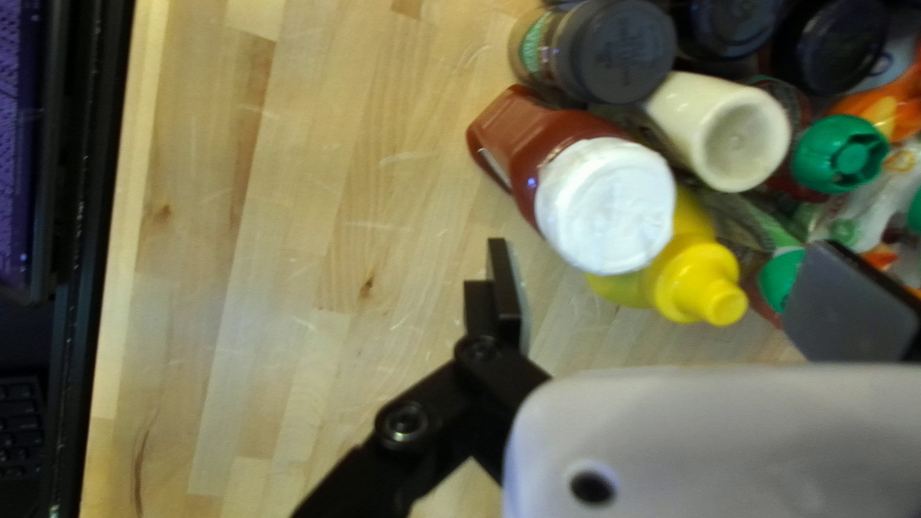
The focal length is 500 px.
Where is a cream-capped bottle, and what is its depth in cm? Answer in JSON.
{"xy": [734, 134], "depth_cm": 20.3}
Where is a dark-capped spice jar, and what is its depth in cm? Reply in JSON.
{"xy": [619, 53], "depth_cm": 20.4}
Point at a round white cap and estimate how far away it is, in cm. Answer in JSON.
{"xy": [606, 205], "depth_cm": 18.9}
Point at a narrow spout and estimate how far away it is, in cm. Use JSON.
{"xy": [710, 278], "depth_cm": 21.4}
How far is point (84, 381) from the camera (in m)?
0.347
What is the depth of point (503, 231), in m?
0.351
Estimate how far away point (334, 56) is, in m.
0.292
